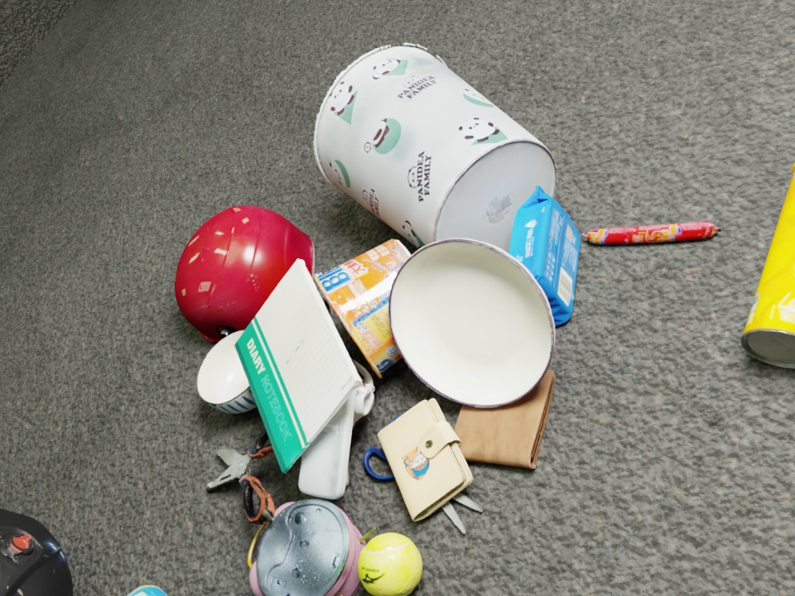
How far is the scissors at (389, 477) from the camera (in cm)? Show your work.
Edge pixels: (372, 446), (481, 513)
True size across the view ≈ 14.3 cm
Size in pixels = sqrt((481 - 372)^2 + (513 - 446)^2) = 128 px
Focal length ≈ 760 px
Depth = focal length * true size / size in pixels = 760 * 14.3 / 128 = 84.9 cm
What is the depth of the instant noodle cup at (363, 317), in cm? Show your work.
Edge pixels: (328, 270), (381, 378)
True size across the view ≈ 14.7 cm
Size in pixels = sqrt((381 - 328)^2 + (378 - 270)^2) = 120 px
Depth = focal length * true size / size in pixels = 760 * 14.7 / 120 = 93.1 cm
